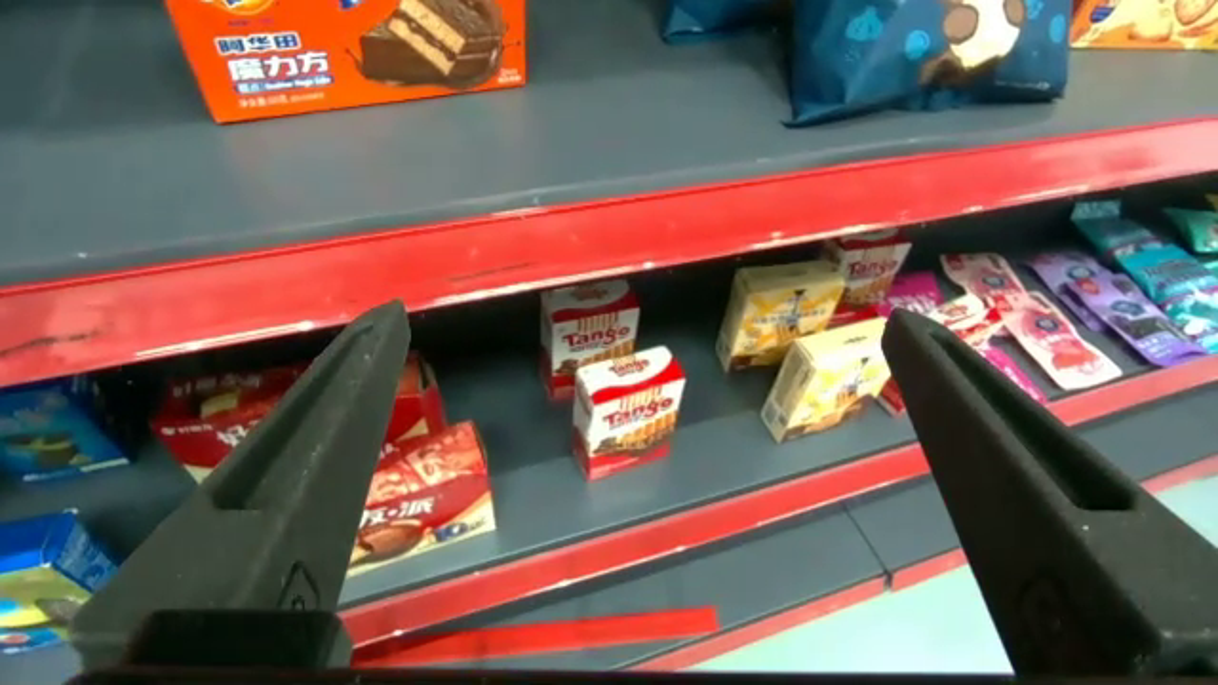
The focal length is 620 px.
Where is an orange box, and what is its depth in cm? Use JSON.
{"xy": [290, 56], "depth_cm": 30.1}
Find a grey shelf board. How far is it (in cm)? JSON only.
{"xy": [141, 187], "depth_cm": 27.3}
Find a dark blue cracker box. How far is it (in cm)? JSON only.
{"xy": [58, 567], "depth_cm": 42.9}
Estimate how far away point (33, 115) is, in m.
0.310
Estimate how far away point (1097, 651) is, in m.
0.070
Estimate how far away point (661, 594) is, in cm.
89.7
